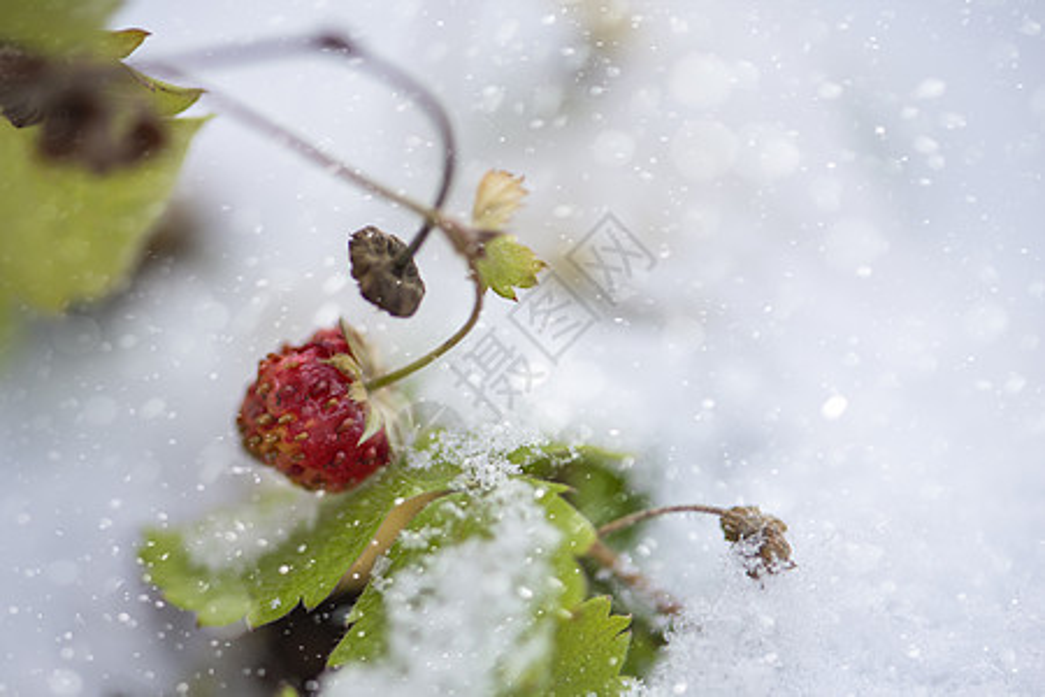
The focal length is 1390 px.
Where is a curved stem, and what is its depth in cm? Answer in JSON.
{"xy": [312, 149], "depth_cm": 12.9}
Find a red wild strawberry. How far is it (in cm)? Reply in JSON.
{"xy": [312, 417], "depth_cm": 10.9}
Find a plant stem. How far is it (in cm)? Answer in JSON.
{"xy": [656, 514], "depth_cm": 11.6}
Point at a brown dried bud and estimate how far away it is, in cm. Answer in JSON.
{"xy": [386, 272], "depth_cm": 10.8}
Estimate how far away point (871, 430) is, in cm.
12.0
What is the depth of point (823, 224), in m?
0.127
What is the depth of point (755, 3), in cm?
13.6
